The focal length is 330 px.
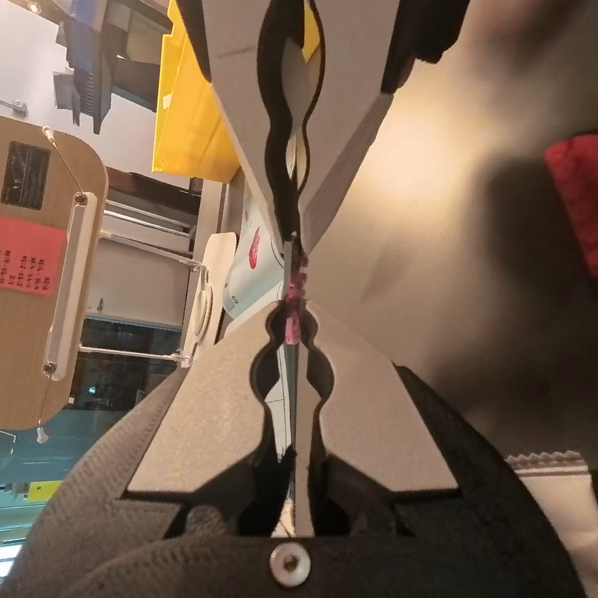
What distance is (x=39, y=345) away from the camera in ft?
1.211

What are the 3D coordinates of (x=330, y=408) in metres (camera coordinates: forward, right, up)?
(0.079, 0.008, -0.028)

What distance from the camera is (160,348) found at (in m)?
4.322

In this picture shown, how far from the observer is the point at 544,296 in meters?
0.109

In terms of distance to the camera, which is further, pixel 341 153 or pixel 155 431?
pixel 341 153

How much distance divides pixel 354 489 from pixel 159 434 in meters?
0.044

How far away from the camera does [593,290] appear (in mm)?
99

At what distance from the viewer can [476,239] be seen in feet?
0.448

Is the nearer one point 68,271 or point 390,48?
point 390,48

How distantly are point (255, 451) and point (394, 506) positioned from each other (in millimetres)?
29

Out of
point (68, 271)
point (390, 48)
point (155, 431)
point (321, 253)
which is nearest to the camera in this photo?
point (155, 431)

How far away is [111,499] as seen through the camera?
58 mm

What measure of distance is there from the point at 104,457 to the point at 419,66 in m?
0.225

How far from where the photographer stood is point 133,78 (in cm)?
238.6

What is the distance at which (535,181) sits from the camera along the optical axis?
12.3 cm

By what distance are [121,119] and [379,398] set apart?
17.849ft

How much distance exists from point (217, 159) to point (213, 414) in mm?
430

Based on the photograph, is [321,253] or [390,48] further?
[321,253]

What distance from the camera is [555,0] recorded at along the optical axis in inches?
5.31

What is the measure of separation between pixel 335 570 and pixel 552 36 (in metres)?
0.179

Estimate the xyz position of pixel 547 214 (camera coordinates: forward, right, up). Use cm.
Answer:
(11.6, 8.2, 2.7)

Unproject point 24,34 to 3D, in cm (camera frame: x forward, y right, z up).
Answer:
(446.3, -336.5, 317.8)

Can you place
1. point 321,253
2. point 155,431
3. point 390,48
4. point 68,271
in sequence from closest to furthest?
point 155,431
point 390,48
point 321,253
point 68,271
